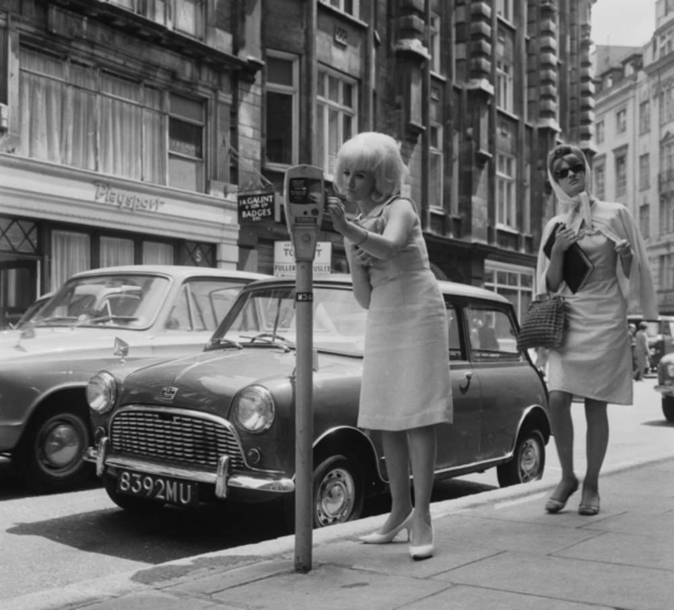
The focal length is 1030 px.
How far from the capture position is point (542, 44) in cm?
3634

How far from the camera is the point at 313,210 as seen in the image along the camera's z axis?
13.6 ft

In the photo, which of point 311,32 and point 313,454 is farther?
point 311,32

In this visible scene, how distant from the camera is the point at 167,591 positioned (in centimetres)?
392

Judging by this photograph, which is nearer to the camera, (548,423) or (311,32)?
(548,423)

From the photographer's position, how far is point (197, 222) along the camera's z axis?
19625mm

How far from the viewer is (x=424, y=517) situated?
4.49 metres

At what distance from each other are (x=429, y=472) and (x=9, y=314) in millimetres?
12877

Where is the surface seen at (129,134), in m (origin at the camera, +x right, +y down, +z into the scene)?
(-3.73, -3.07, 18.48)

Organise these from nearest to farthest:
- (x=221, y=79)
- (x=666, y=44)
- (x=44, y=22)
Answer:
(x=44, y=22) → (x=221, y=79) → (x=666, y=44)

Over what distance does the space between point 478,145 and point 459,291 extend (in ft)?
81.2

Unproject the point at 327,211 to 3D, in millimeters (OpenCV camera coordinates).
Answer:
(-36, -371, 4082)

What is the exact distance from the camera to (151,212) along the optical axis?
1864 cm

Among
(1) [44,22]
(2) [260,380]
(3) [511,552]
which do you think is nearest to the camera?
(3) [511,552]

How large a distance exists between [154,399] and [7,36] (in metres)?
11.9

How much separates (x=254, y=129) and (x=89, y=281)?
13011 millimetres

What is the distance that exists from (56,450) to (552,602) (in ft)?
15.8

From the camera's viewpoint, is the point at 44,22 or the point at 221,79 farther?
the point at 221,79

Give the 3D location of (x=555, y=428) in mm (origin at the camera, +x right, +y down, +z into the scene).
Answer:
(1192, 674, 5594)

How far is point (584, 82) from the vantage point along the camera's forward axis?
39.9 m

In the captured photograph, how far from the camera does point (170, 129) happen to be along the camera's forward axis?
64.1 ft

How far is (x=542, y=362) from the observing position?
5734mm

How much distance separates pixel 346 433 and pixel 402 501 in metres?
1.06
